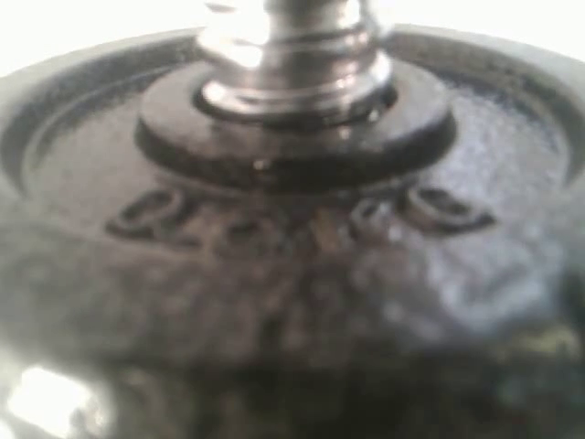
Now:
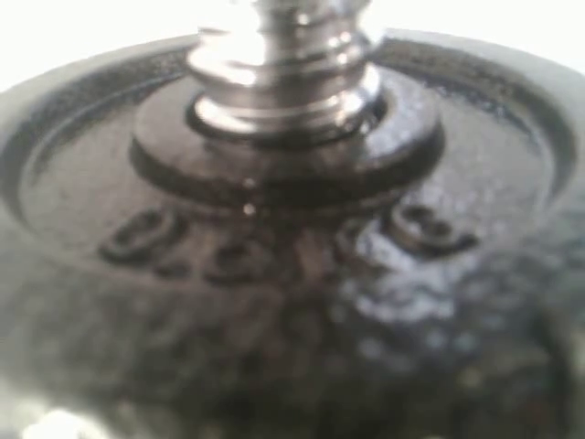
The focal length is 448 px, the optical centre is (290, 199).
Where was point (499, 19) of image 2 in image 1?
out of view
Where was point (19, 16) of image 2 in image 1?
out of view
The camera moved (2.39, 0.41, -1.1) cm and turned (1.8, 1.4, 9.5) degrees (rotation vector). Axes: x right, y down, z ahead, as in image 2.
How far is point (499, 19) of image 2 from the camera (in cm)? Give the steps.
Match in image 1: out of view, so can't triangulate
Depth by eye ~ 20.9 cm
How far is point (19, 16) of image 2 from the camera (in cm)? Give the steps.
Match in image 1: out of view, so can't triangulate
Depth by eye ~ 21.2 cm
